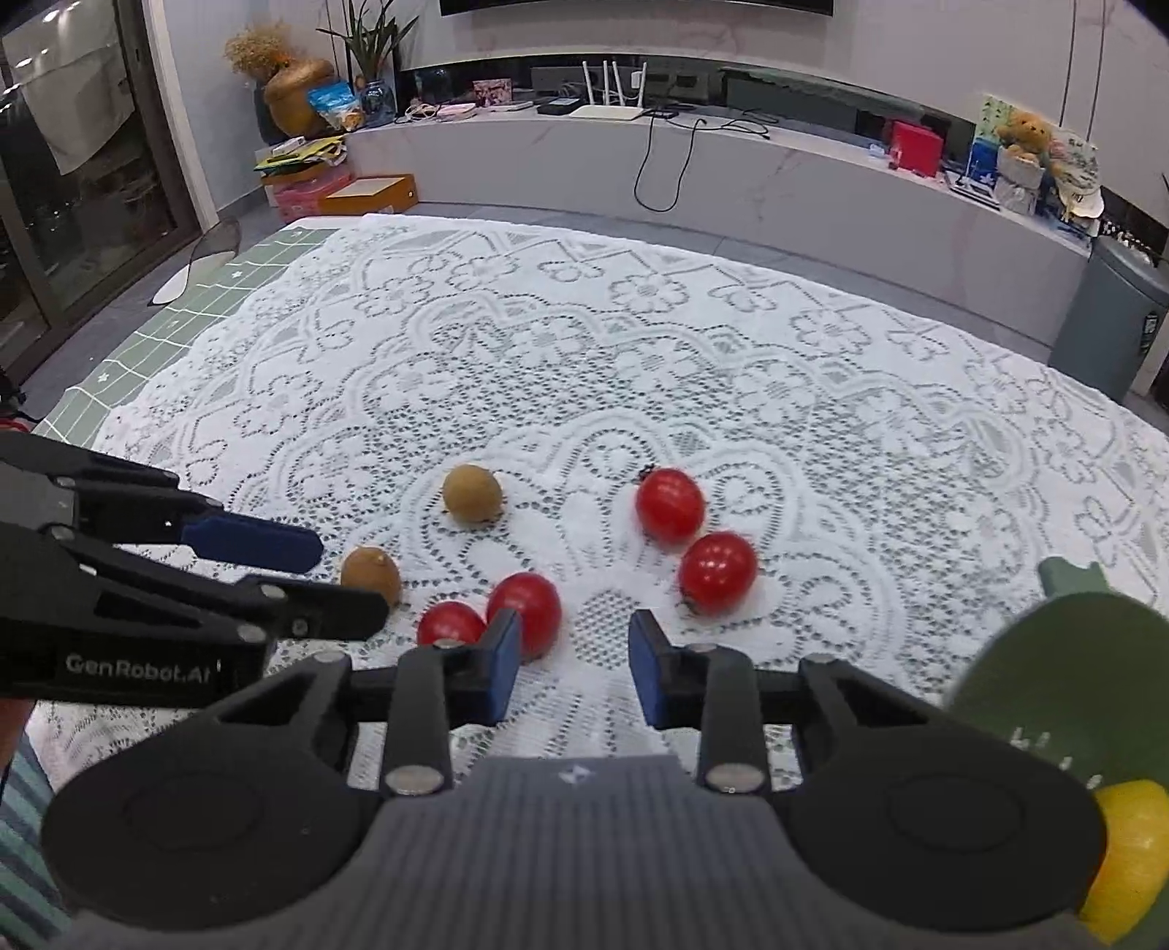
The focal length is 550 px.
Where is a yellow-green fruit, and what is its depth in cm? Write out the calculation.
Location: (473, 496)
Edges: (442, 494), (502, 494)
Apparent size = 502 − 442 = 60 px
Real size ≈ 2.8 cm
Distance from the camera = focal length × real size / apparent size = 550 × 2.8 / 60 = 25.7 cm
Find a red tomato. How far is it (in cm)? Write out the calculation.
Location: (720, 565)
Edges: (694, 606), (740, 536)
Apparent size = √((740 − 694)² + (606 − 536)²) = 84 px
Real size ≈ 3.3 cm
Distance from the camera = focal length × real size / apparent size = 550 × 3.3 / 84 = 21.6 cm
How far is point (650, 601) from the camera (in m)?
0.226
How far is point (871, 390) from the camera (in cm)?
31.1
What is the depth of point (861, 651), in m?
0.203
